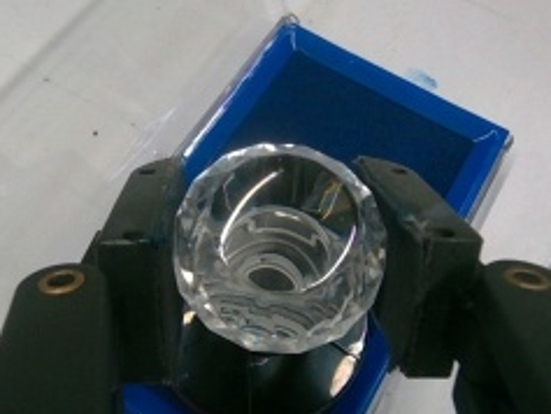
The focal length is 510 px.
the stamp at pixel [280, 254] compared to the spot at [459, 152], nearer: stamp at pixel [280, 254]
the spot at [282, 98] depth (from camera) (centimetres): 16.6
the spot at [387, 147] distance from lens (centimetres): 16.2
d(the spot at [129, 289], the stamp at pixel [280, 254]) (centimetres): 3.1
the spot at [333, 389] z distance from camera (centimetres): 11.1
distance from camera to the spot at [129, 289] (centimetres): 8.0
